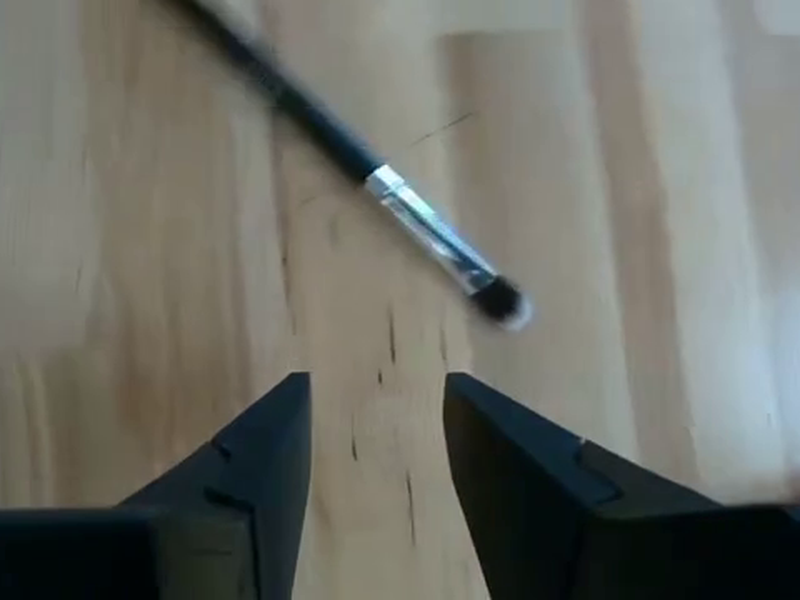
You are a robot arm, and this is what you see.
Prompt: From the gripper's perspective, how far above or below its aim is the loose brush at (434, 242)? (in m) Roughly is fine. Format: JSON Use signs: + is down.
Response: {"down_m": -0.02}

Prompt: The loose brush at (434, 242) right of the gripper? Format: JSON
Response: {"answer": true}

